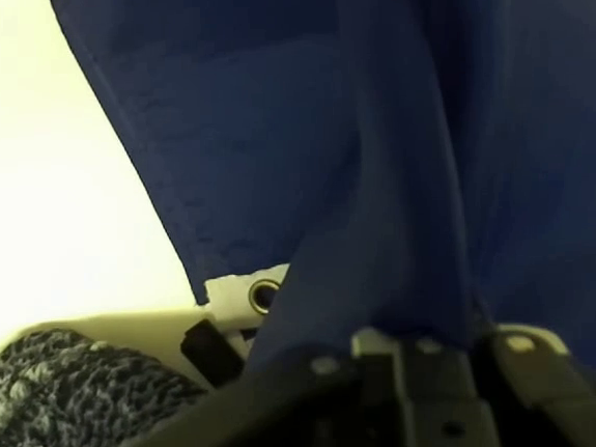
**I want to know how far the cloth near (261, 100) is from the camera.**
Roughly 385 millimetres.

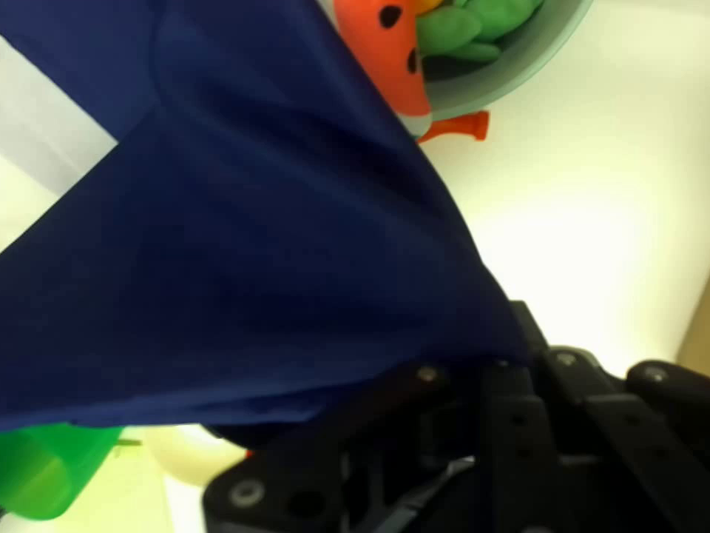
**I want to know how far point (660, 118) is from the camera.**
Roughly 297 millimetres.

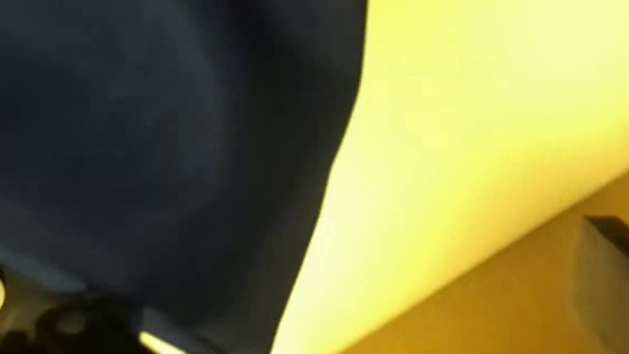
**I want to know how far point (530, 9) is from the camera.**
Roughly 317 millimetres.

